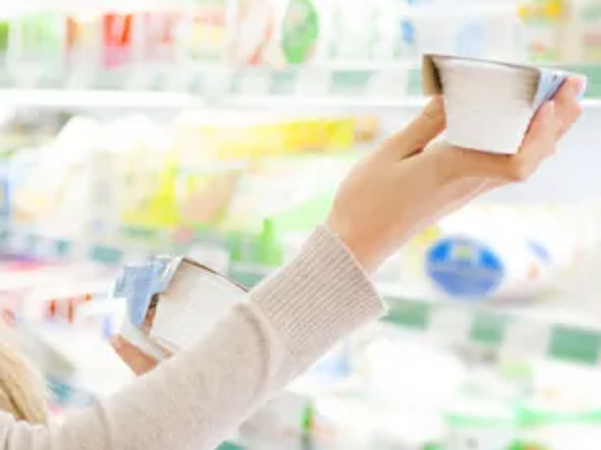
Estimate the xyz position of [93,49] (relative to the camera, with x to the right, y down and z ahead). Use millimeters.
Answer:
(-401, -343, 2751)

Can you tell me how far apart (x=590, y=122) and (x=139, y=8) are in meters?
0.86

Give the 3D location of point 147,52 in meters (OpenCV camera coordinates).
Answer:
(-0.28, -0.32, 2.65)

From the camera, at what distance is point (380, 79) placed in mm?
1905

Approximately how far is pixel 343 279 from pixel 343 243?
31mm

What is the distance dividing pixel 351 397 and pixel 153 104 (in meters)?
1.19

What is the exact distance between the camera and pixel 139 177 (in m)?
2.61

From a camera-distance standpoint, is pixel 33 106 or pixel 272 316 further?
pixel 33 106

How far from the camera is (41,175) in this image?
287 centimetres

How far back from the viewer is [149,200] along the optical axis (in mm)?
2587

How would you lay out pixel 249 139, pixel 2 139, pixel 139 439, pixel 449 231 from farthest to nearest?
pixel 2 139
pixel 249 139
pixel 449 231
pixel 139 439

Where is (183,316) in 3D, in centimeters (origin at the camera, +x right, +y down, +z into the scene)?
(-11, 9, 140)

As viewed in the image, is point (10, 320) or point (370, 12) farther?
point (10, 320)

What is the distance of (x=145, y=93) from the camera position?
2714 millimetres

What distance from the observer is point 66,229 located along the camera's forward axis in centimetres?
277

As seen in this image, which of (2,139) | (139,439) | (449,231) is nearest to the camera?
(139,439)

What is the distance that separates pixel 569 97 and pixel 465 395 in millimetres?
1052

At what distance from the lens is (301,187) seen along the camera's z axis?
2360 millimetres

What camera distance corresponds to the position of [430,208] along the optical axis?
1.22m

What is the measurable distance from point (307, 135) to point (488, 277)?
0.85 m

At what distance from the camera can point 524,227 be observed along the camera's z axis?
198 centimetres

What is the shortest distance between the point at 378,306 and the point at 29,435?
0.30 m

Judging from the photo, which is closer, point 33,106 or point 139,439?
point 139,439
